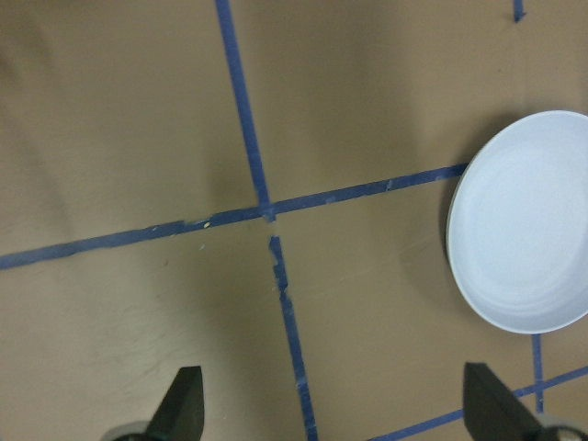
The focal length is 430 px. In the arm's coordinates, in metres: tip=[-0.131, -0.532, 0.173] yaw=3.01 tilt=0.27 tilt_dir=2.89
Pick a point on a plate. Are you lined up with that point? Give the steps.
Plate: at (517, 222)
Where the gripper would land: (252, 263)
Offset right in the picture ~ 0.245 m
Offset up in the picture ~ 0.019 m
Picture right, in the arm's axes = (cos(yaw), sin(yaw)) = (cos(3.01), sin(3.01)) = (-0.991, 0.131)
Picture up, in the arm's axes = (-sin(yaw), cos(yaw)) = (-0.131, -0.991)
Move = offset right * picture right + offset up * picture up = 0.245 * (-0.991, 0.131) + 0.019 * (-0.131, -0.991) = (-0.245, 0.013) m
Goal = tip + move = (-0.131, -0.532) + (-0.245, 0.013) = (-0.376, -0.519) m
Distance to move = sqrt((-0.245)**2 + 0.013**2) = 0.245 m
Lined up (within 0.02 m)? 0.245 >= 0.02, so no
